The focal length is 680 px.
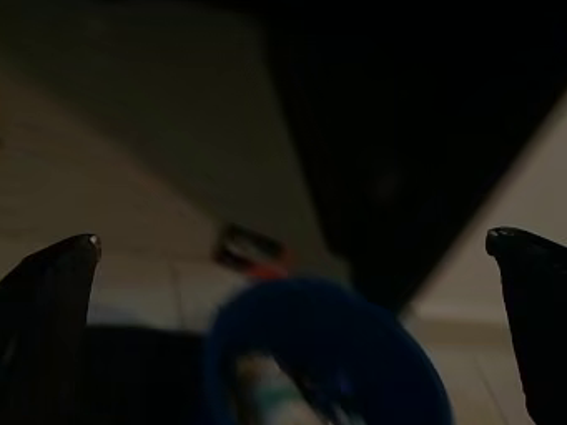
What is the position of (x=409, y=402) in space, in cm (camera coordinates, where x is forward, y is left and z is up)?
(83.6, -14.6, -22.2)

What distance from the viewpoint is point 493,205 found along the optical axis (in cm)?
101.1

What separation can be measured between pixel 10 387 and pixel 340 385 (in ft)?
2.68

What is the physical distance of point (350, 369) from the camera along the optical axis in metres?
0.87

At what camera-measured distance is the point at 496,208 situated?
1.02 metres

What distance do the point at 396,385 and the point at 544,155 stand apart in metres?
0.39

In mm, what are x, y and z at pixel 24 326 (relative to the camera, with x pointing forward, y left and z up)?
(78, 30, -13)

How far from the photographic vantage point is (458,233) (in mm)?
1029

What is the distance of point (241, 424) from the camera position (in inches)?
30.00

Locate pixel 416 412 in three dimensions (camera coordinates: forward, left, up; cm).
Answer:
(82.9, -15.2, -23.1)

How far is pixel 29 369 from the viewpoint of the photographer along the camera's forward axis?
7.8 cm

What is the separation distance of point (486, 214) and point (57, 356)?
0.99m

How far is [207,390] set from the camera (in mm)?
682

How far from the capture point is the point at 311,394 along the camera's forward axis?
84.1 centimetres

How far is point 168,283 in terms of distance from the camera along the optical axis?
1.06 meters
